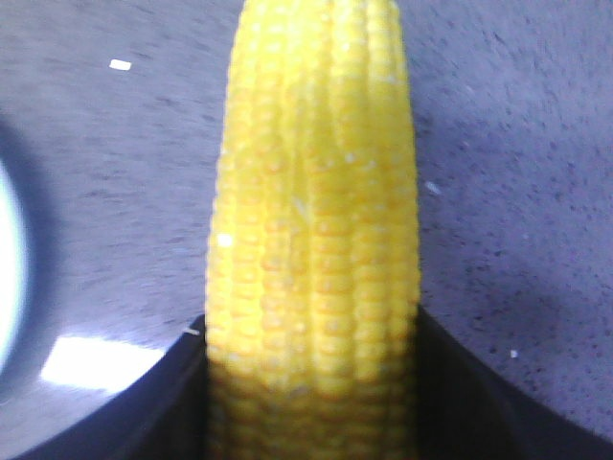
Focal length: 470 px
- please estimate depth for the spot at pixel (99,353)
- around 0.207 m
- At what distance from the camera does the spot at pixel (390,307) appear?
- around 0.092 m
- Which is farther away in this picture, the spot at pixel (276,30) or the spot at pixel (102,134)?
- the spot at pixel (102,134)
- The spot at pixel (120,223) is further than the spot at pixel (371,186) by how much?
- around 0.119 m
